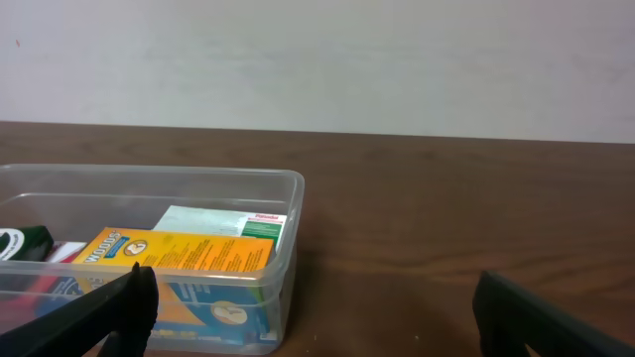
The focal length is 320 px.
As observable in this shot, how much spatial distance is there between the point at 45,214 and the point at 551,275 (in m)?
0.510

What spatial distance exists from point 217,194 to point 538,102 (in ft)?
1.672

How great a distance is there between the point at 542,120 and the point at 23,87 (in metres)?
1.009

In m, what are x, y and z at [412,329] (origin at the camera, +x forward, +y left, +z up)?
(0.262, -0.080, -0.125)

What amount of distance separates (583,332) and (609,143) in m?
0.660

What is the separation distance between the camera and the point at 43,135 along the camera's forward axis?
641 mm

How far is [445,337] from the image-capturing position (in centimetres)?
25.5

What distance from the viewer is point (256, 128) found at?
2.035 ft

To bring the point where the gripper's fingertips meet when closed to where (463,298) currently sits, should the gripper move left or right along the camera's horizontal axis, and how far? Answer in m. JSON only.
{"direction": "right", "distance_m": 0.134}

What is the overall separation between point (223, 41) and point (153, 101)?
0.661ft

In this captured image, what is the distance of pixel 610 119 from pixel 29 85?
3.569 ft

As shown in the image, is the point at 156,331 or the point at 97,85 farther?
the point at 97,85

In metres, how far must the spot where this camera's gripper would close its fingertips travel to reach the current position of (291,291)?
0.199

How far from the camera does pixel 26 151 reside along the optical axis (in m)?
0.579

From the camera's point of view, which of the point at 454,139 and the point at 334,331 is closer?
the point at 334,331

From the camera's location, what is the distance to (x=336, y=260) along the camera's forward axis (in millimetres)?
331

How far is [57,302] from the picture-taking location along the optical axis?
9.02 inches

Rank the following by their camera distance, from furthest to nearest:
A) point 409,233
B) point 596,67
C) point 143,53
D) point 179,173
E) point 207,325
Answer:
1. point 143,53
2. point 596,67
3. point 409,233
4. point 179,173
5. point 207,325

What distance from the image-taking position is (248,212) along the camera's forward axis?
310mm

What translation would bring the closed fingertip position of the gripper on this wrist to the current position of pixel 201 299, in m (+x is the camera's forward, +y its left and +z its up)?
(0.115, 0.074, -0.046)

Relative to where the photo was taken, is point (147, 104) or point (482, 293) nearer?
point (482, 293)

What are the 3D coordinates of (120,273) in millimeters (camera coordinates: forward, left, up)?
(201, 122, -60)

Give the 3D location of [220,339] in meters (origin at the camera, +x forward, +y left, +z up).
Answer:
(0.238, 0.070, -0.121)

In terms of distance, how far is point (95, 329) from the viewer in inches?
2.74

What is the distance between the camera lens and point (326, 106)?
0.572 meters

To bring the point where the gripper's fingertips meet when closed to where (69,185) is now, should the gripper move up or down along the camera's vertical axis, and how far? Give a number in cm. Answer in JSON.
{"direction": "up", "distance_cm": 2.6}

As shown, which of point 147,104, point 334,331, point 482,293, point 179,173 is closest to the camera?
point 482,293
